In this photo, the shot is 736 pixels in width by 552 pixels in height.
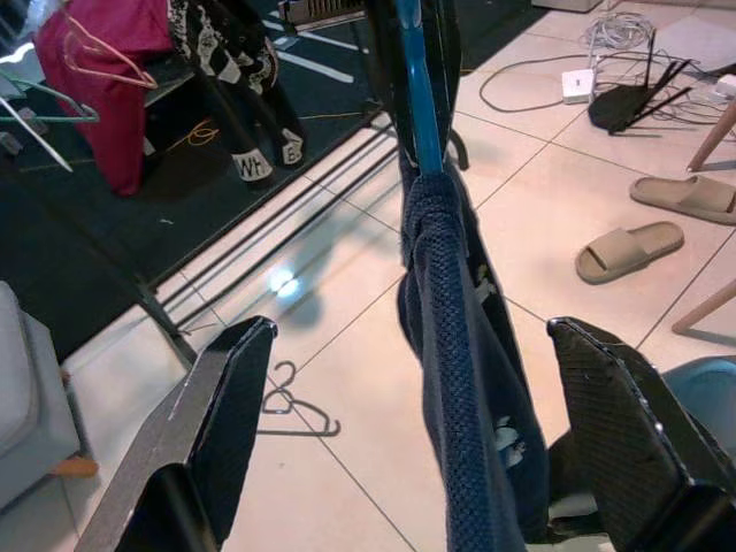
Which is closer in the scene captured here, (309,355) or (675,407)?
(675,407)

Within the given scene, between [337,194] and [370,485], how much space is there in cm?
85.0

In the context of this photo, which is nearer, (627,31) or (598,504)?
(598,504)

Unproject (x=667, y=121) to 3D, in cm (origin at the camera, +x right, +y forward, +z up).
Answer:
(80.1, 125.5, 41.1)

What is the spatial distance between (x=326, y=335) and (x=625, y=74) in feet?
3.936

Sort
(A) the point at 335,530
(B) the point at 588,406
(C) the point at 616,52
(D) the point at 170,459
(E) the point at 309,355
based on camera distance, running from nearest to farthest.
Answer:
(D) the point at 170,459 → (B) the point at 588,406 → (A) the point at 335,530 → (E) the point at 309,355 → (C) the point at 616,52

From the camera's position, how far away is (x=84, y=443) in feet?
3.588

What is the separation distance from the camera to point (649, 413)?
0.242 feet

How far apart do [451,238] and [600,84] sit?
1579 mm

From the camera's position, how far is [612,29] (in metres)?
1.570

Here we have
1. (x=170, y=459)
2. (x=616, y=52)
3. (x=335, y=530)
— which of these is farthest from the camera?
(x=616, y=52)

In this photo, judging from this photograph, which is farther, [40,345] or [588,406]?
[40,345]

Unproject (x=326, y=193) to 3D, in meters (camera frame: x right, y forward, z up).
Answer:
(-0.144, 1.475, 0.251)

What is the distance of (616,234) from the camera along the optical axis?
3.401 ft

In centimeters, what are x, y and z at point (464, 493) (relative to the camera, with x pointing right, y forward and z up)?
(1.7, 8.3, -4.0)

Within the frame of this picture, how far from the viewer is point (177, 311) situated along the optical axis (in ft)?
4.345

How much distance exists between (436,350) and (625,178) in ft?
4.166

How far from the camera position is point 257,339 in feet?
0.316

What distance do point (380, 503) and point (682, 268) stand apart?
2.607 feet

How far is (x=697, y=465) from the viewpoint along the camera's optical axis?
66mm

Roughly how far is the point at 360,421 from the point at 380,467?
0.350 feet

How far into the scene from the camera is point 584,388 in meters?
0.094

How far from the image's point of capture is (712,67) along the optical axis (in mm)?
1343
